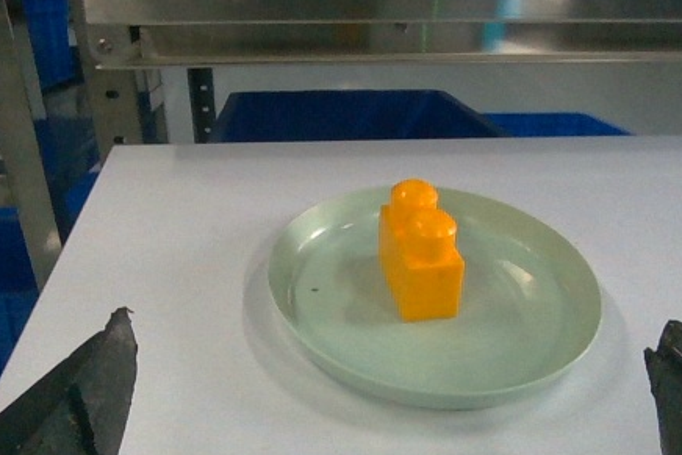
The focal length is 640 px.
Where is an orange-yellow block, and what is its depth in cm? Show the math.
Pixel: (421, 254)
Edge pixels: (412, 178), (427, 320)
Size in pixels = sqrt((427 - 412)**2 + (320 - 178)**2) = 143 px
Physical size ~ 7.7 cm
Depth = focal length * physical size / size in pixels = 640 * 7.7 / 143 = 34.5 cm
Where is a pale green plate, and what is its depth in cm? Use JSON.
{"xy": [523, 310], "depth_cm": 34.9}
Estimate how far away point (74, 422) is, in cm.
8.2
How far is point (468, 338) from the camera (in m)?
0.331
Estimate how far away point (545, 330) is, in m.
0.334
